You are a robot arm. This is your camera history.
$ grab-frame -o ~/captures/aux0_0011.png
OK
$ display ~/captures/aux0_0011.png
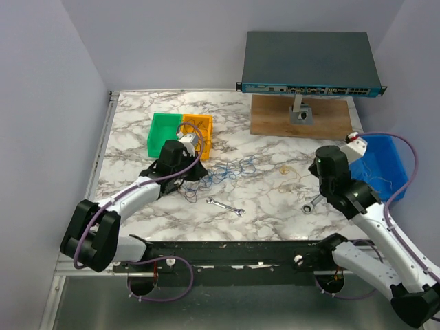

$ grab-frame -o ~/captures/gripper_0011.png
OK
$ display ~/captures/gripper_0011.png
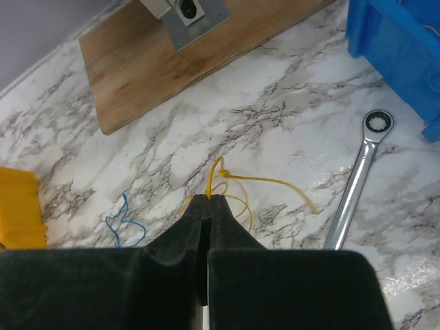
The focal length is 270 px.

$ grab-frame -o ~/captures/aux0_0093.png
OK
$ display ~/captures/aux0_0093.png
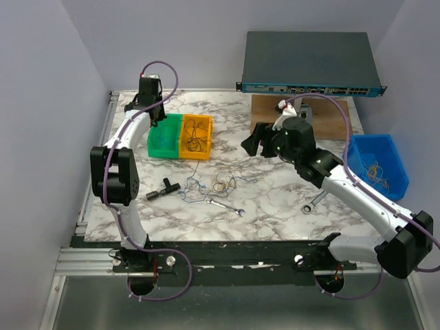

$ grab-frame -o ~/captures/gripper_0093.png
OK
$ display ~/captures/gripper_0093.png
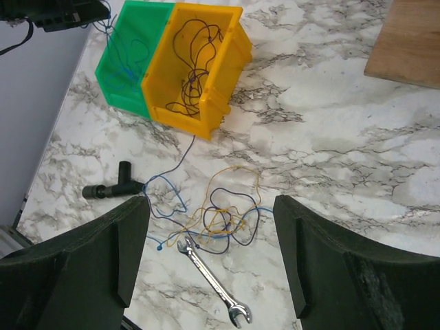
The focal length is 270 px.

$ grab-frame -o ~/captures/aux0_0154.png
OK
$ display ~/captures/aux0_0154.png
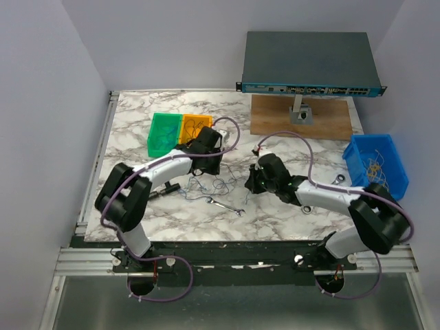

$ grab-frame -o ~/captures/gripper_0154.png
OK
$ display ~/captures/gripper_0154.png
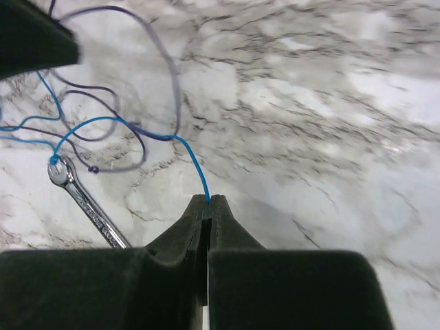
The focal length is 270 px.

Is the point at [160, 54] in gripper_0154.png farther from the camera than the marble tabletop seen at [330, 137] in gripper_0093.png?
Nope.
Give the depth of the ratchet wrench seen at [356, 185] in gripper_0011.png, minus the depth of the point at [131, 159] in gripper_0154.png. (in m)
0.102 meters.
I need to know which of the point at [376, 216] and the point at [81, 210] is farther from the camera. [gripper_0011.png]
The point at [81, 210].
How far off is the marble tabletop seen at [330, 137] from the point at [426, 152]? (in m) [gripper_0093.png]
0.105 meters.
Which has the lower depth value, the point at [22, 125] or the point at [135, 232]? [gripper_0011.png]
The point at [135, 232].
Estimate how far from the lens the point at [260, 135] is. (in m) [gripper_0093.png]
0.395 meters.
